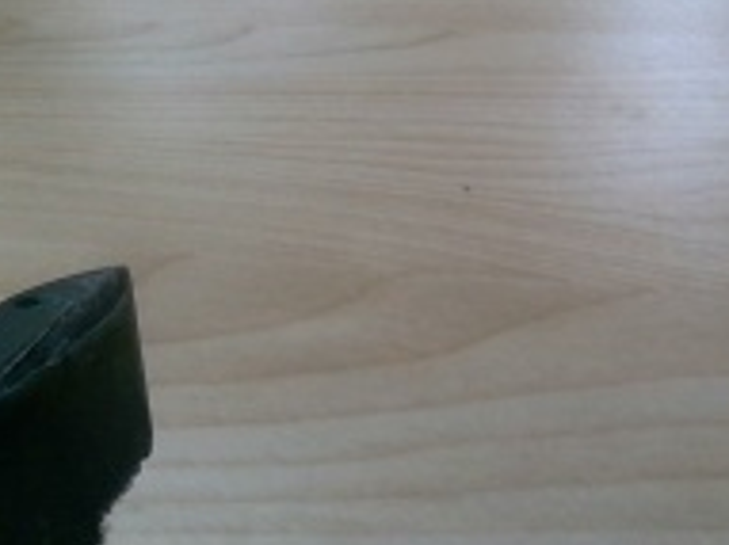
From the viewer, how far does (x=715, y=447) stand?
14.8 cm

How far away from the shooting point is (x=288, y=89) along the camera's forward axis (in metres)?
0.243

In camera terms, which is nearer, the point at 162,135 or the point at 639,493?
the point at 639,493

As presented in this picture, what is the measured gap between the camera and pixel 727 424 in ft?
0.493

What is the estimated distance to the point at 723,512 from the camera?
5.51 inches

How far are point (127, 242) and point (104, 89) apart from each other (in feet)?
0.225

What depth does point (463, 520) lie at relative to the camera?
0.487 feet

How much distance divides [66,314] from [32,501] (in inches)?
0.69

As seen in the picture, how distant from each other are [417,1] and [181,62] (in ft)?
0.249

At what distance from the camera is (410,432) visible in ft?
0.533

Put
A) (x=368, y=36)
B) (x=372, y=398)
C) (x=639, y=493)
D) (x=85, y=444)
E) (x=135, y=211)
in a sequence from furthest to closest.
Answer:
(x=368, y=36)
(x=135, y=211)
(x=372, y=398)
(x=639, y=493)
(x=85, y=444)

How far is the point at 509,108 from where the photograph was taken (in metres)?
0.222

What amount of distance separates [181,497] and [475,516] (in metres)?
0.055

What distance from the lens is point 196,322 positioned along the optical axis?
7.51 inches

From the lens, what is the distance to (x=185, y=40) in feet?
0.883

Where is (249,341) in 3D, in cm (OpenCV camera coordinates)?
(-2.4, 1.5, 18.4)

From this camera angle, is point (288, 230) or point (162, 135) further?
point (162, 135)

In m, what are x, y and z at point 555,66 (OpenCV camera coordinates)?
(0.055, -0.059, 0.232)

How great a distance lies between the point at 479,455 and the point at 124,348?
8.6cm

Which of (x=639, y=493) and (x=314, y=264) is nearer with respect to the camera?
(x=639, y=493)

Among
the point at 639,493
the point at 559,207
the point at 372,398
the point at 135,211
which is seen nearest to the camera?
the point at 639,493

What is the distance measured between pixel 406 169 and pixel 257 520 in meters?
0.096

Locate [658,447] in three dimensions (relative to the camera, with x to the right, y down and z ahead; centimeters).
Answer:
(5.5, 3.3, 15.0)
